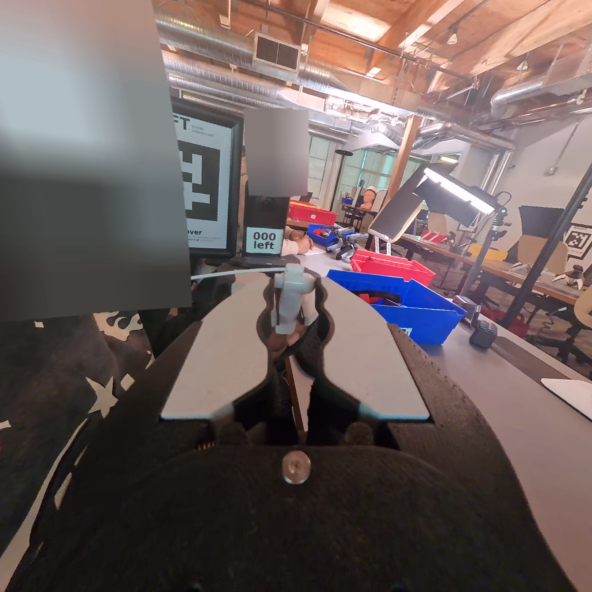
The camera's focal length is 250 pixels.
Q: From this vantage point, how far off is pixel (433,388) in cm? A rough figure will do. Use a full sentence.
A: Pixel (433,388) appears at a camera distance of 7 cm.
Q: In this picture, how far from the camera is pixel (560,345) in cm? A rough figure will do. Use a full sentence.
A: Relative to the camera, pixel (560,345) sits at a depth of 226 cm.
Q: How far would I have to move to get from pixel (45,494) to pixel (559,390) in a straight line in cm? A rough figure will do. Use a full sentence.
A: Measured point to point, pixel (45,494) and pixel (559,390) are 84 cm apart.
